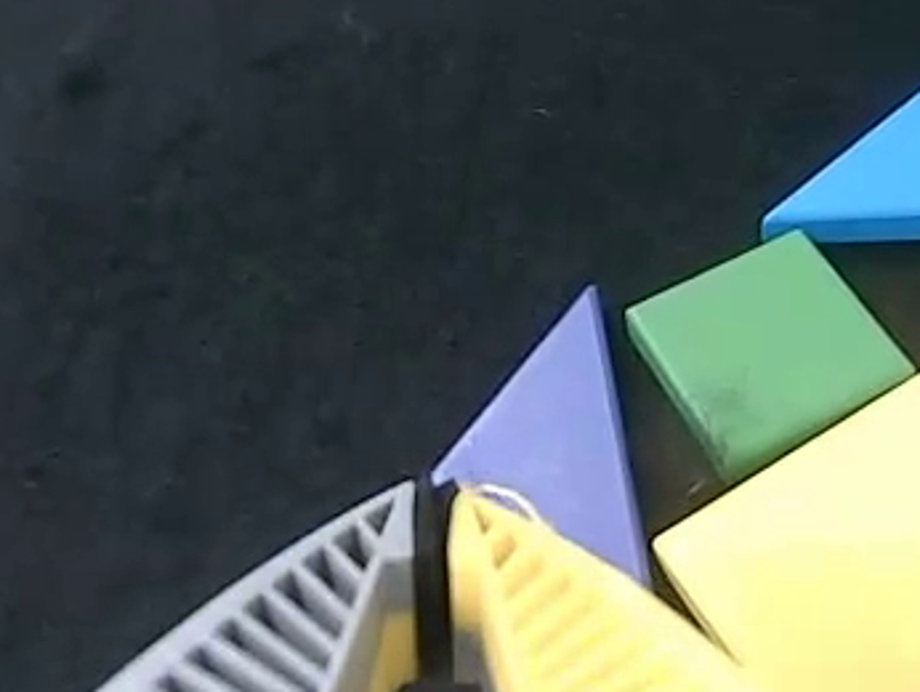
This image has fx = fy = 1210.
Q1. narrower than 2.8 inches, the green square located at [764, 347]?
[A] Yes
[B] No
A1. [A]

